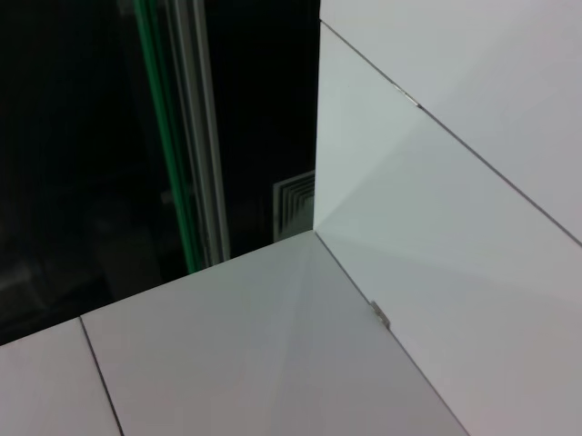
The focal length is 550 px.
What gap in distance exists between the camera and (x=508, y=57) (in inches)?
17.82

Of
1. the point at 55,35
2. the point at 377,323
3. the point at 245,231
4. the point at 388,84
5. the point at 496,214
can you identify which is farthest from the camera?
the point at 245,231

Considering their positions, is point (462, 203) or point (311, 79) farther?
point (311, 79)

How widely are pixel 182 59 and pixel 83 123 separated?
17.84 inches

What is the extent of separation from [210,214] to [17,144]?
2.979ft

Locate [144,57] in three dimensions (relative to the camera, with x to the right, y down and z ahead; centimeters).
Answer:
(-57.1, -60.6, 206.9)

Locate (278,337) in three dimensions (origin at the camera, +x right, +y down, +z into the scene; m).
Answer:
(-0.027, 0.174, 0.813)

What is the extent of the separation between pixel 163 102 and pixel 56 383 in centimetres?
164.7

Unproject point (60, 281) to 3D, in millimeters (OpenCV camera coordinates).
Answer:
(-1105, 287, 2593)

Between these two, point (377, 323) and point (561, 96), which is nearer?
point (561, 96)

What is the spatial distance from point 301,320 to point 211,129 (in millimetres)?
1675

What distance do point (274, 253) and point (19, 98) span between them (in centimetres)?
145.7

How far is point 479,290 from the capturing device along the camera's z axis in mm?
595

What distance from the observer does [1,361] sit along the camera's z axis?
0.779 metres

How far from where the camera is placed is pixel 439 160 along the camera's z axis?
1.896 feet

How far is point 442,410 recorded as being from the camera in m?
0.737

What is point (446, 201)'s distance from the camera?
59.1 centimetres

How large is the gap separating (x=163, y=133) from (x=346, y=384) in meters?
1.791

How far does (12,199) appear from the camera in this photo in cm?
218.5

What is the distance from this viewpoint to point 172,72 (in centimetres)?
215.9

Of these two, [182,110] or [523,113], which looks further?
[182,110]

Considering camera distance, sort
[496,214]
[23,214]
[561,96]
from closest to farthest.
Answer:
1. [561,96]
2. [496,214]
3. [23,214]

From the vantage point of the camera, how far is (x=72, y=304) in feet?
8.926
